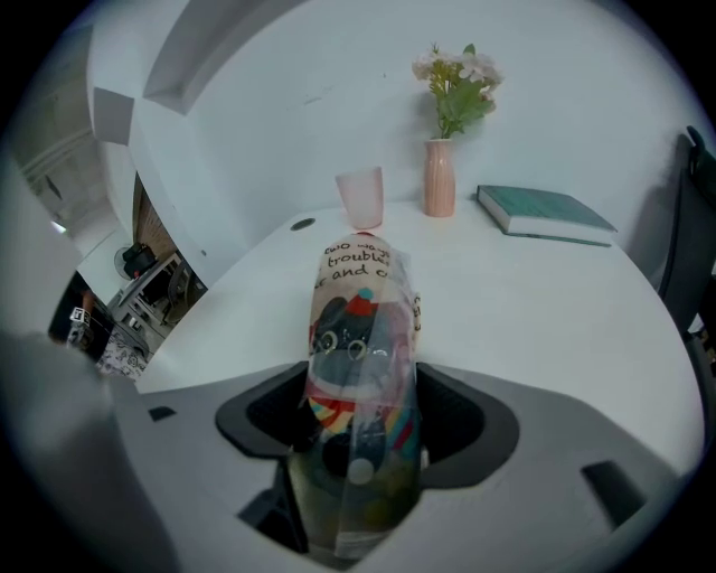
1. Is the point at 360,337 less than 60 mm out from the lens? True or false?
false
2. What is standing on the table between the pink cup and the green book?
A pink vase with flowers in it stands between them.
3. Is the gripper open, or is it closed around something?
Closed around a printed cylindrical item
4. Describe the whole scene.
A gripper holds a rolled or cylindrical item printed with a cartoon animal and some lettering, in front of a white table. On the table are a translucent pink cup, a pink vase of pale flowers and a thick green book, with a white wall behind. A dark chair is at the right, and another cluttered area can be seen at the left.
